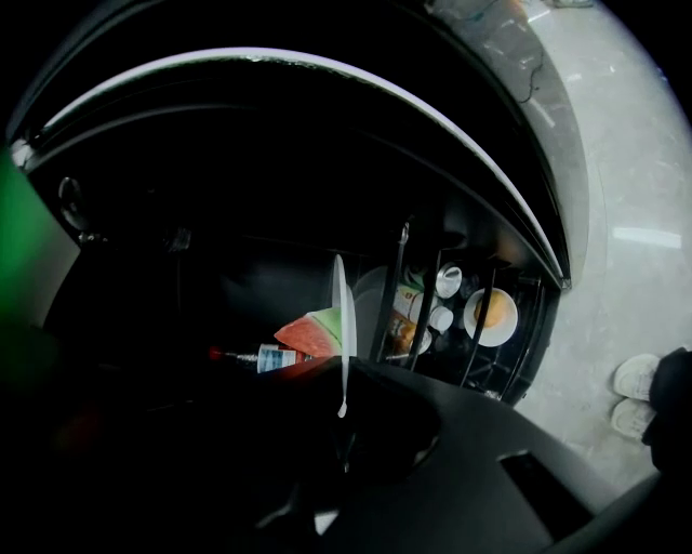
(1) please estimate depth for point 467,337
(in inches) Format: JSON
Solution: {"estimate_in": 15.1}
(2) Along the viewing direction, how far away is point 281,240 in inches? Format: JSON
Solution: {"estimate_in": 12.4}
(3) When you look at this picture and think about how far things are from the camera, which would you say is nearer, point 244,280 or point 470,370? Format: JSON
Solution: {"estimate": "point 244,280"}
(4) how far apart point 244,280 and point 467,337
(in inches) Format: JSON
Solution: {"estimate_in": 22.8}
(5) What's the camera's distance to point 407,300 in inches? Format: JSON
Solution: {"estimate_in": 12.4}
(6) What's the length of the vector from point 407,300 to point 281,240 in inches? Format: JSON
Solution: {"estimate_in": 11.0}
